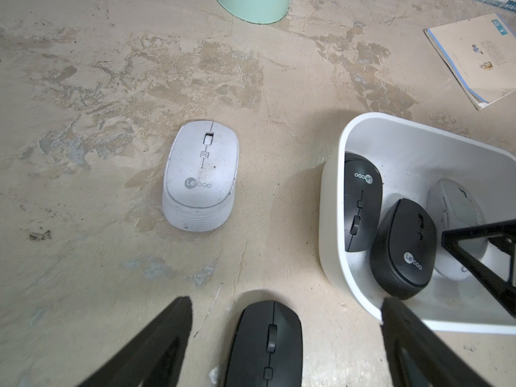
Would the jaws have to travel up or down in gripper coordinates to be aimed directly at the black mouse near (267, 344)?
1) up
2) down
2) down
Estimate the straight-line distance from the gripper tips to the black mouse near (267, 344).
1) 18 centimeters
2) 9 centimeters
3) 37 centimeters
2) 9 centimeters
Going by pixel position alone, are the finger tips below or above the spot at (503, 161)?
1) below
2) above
1) below
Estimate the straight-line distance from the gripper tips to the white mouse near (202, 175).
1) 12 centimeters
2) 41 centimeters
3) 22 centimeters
1) 12 centimeters
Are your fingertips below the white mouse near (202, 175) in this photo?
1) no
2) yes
2) yes
